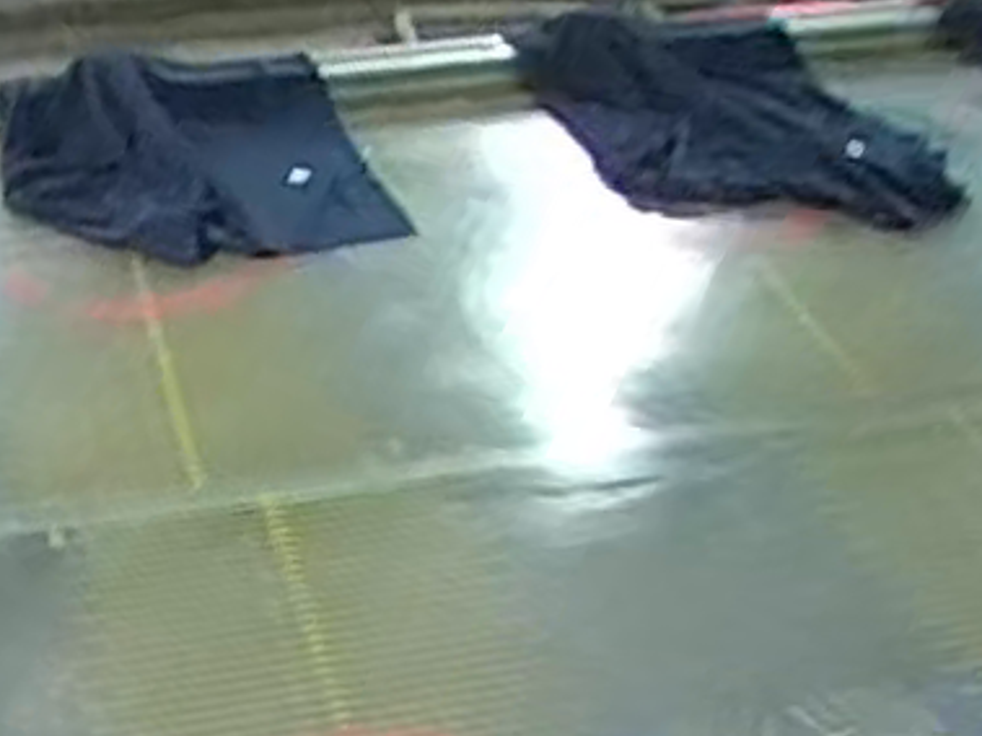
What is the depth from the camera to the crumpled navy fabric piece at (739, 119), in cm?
152.4
